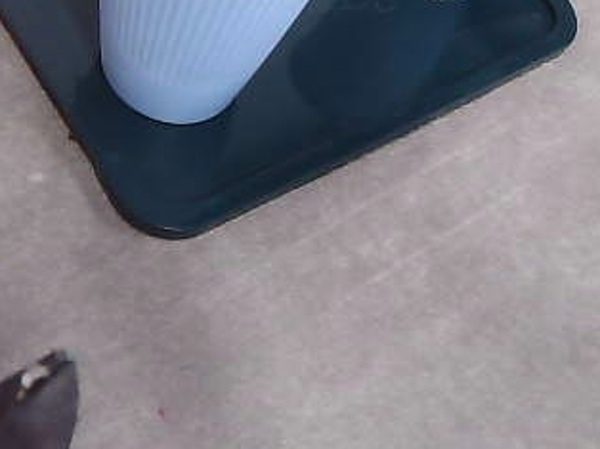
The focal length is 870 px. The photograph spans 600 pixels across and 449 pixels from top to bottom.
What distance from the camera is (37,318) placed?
0.31 m

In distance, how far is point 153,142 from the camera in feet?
1.14

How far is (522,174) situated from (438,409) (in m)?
0.12

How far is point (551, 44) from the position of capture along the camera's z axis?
0.44 metres

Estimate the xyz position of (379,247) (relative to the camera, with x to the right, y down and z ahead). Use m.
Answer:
(0.033, 0.010, 0.366)

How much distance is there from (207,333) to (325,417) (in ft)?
0.18

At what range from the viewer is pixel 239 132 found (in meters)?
0.36

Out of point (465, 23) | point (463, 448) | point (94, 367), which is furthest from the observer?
point (465, 23)

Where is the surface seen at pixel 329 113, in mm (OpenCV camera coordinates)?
(13, -49, 380)

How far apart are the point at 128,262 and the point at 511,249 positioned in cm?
16.8

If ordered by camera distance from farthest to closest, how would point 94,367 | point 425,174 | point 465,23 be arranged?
point 465,23
point 425,174
point 94,367

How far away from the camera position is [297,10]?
290 mm

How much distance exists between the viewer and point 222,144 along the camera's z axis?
357 millimetres

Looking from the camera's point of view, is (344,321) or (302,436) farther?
(344,321)

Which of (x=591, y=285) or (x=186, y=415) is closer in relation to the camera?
(x=186, y=415)

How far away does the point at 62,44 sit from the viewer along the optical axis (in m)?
0.35

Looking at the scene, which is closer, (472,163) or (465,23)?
(472,163)

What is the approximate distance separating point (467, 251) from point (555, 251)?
0.152 feet

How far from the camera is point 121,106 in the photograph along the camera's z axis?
1.146 ft

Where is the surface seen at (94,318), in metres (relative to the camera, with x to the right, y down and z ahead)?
(-0.072, 0.033, 0.319)

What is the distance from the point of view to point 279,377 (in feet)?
1.08

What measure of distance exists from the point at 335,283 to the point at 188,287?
0.06m

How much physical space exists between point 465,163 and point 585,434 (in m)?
0.13
